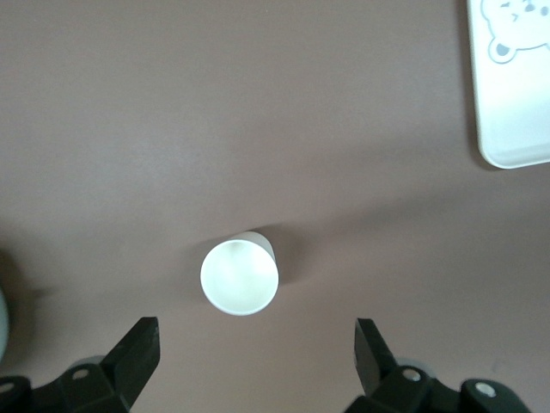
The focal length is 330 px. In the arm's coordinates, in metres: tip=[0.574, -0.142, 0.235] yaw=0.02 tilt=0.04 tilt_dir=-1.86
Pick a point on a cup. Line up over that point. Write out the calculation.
Cup: pixel (239, 286)
Spot straight below the gripper: (269, 250)
Gap right in the picture ≈ -0.034 m
Gap up in the picture ≈ -0.043 m
Picture right, in the arm's axes = (cos(yaw), sin(yaw)) = (cos(0.02), sin(0.02)) = (1.000, 0.020)
Picture up, in the arm's axes = (-sin(yaw), cos(yaw)) = (-0.020, 1.000)
Move = gap right · picture right + gap up · picture up = -0.034 · (1.000, 0.020) + (-0.043) · (-0.020, 1.000) = (-0.033, -0.044) m
New position = tip + move = (0.574, -0.142) + (-0.033, -0.044) = (0.541, -0.186) m
Distance to move = √((-0.033)² + (-0.044)²) = 0.055 m
Lined up before the move (within 0.02 m)? 0.055 ≥ 0.02, so no
